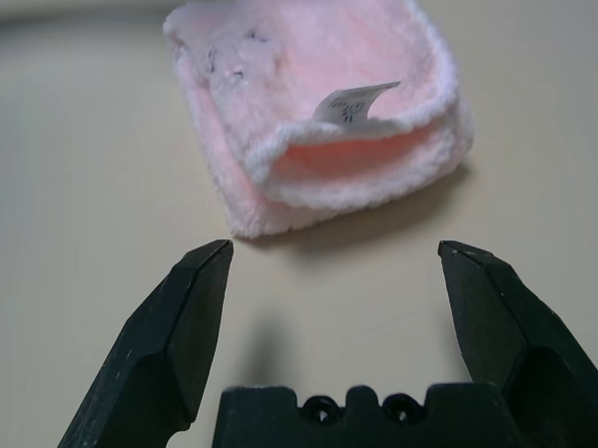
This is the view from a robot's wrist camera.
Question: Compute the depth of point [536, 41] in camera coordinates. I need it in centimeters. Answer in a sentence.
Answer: That's 30.4 centimetres.

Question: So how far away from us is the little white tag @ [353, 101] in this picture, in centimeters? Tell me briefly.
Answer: Around 14.3 centimetres.

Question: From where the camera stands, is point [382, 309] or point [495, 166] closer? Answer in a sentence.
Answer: Point [382, 309] is closer.

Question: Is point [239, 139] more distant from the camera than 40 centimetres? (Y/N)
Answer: N

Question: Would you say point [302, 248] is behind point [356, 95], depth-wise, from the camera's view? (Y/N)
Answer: Y

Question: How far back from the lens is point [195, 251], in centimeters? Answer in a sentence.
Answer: I'd say 11.1 centimetres.

